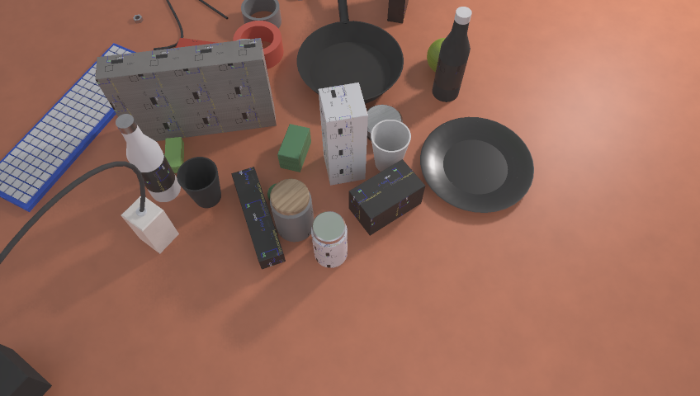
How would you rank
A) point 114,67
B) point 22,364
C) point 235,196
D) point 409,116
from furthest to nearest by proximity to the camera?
point 409,116 → point 235,196 → point 114,67 → point 22,364

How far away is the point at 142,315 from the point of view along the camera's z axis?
0.987 meters

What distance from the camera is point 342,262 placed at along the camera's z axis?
3.373ft

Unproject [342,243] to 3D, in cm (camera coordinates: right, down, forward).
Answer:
(-1.2, 8.0, 95.4)

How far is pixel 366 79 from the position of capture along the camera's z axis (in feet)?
4.089

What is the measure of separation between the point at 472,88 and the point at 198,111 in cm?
60.5

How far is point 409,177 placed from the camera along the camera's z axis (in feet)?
3.412

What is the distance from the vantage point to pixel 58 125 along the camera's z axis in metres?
1.170

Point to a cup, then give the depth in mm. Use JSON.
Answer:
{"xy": [390, 141], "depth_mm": 1124}

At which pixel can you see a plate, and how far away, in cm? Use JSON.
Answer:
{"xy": [476, 164], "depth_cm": 113.6}

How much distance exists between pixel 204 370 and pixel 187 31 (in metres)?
0.812

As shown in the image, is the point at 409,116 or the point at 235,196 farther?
the point at 409,116

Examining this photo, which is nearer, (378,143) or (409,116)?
(378,143)

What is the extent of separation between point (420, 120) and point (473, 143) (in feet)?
0.413

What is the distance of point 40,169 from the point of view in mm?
1120

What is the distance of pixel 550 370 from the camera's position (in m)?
0.939

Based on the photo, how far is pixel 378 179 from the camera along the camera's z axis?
103.8 cm

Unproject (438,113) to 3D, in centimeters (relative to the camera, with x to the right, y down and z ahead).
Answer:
(19.6, -18.7, 120.5)

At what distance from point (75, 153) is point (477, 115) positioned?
0.862m

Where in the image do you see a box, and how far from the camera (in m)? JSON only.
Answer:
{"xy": [257, 218], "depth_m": 1.038}
